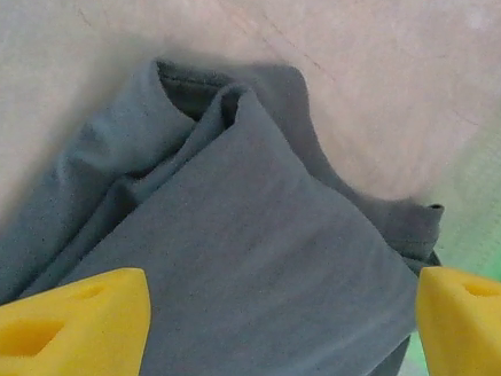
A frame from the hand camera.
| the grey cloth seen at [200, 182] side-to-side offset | left 0.025 m |
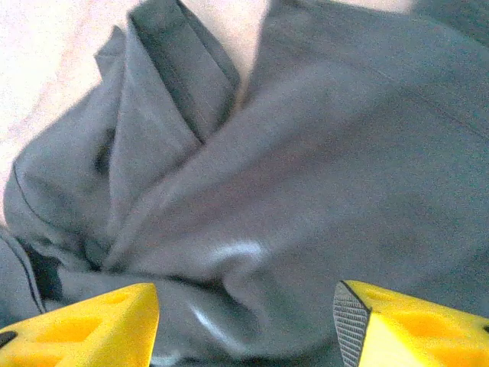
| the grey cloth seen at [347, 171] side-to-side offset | right 0.048 m |
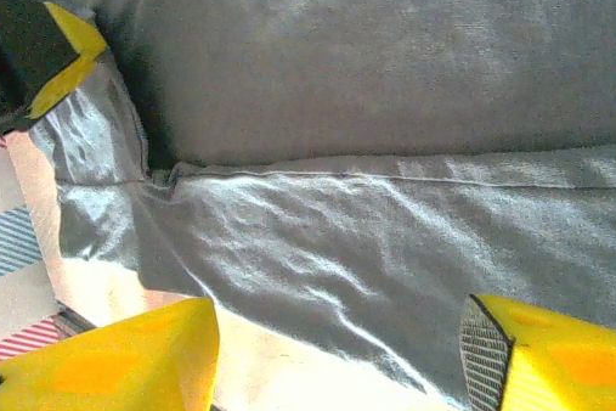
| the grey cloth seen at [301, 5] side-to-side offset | left 0.016 m |
